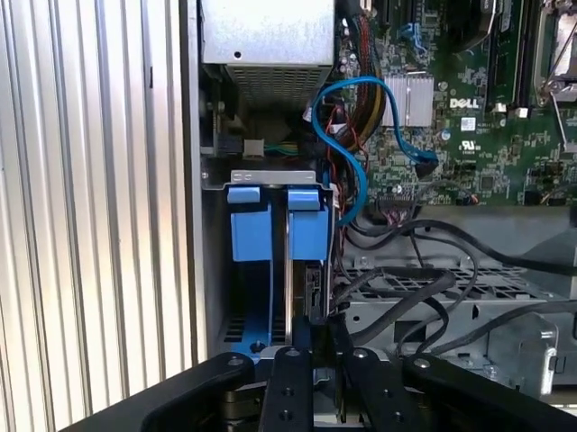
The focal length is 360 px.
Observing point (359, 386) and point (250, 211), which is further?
point (250, 211)

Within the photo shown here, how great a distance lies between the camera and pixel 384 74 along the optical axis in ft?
1.014

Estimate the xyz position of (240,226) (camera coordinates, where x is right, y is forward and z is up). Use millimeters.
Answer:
(-25, 187, -3)

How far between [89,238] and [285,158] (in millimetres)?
209

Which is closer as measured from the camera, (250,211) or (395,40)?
(250,211)

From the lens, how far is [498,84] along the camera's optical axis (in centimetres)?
30.5

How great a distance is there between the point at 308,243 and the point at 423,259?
0.202 metres

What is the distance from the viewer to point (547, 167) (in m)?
0.331

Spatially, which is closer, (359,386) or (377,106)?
(359,386)

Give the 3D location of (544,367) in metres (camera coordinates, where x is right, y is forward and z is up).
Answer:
(0.148, 0.204, -0.085)

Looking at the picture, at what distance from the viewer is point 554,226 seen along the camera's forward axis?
350 mm

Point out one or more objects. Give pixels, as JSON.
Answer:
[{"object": "blue cable", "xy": [363, 80]}]

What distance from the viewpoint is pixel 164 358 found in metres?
0.357

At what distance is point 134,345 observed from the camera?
0.353 metres

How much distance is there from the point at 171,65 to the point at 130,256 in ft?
0.600

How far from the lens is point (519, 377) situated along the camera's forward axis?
0.743 feet

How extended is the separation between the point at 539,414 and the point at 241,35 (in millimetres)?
174

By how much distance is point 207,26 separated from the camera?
16.3cm
